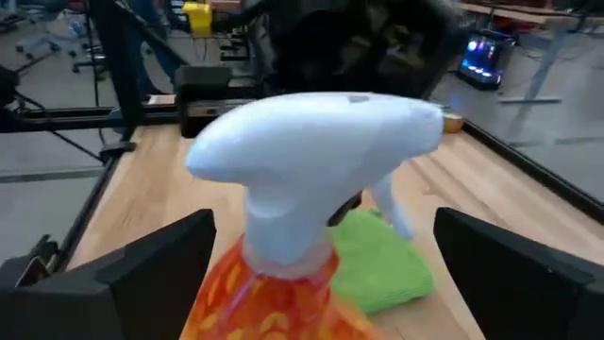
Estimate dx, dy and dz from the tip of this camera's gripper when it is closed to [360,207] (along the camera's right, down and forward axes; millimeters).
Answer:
(77, 36, 346)

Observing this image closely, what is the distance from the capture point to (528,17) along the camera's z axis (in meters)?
2.765

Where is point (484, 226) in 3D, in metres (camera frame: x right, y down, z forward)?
(0.054, 0.016, 0.090)

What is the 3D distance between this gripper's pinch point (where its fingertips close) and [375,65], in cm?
12.6

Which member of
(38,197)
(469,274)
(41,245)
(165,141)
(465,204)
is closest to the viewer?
(469,274)

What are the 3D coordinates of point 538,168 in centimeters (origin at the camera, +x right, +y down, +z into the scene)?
(42.3, -0.3, 54.4)

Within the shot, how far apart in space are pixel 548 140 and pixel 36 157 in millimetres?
3610

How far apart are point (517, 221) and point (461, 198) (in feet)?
0.261

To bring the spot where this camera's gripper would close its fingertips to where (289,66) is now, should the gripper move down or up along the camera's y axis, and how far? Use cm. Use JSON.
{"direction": "up", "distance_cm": 8.4}

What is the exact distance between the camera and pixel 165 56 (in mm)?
599

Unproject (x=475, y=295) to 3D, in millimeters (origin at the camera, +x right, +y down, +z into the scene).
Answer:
(50, 36, 88)

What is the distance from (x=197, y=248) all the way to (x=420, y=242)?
1.223 feet

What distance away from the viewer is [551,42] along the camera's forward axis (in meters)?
2.950

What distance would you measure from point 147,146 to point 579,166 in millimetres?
2689

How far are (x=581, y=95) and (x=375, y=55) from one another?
437.2 centimetres

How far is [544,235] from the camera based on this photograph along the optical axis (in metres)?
0.425

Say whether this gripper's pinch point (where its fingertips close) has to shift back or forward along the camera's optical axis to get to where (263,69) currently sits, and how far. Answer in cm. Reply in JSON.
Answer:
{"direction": "forward", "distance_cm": 9.2}

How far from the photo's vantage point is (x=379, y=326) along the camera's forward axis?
30.5cm

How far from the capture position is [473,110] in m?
2.856

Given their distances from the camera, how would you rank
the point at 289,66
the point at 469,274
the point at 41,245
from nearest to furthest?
the point at 469,274 → the point at 289,66 → the point at 41,245

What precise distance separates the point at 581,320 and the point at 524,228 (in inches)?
18.25

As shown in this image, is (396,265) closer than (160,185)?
Yes

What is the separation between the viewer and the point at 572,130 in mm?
2585

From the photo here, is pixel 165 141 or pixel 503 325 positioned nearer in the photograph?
pixel 503 325

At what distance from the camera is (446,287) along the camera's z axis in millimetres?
347

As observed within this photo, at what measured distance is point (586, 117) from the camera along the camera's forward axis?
9.278 feet

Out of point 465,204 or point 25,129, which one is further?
point 25,129
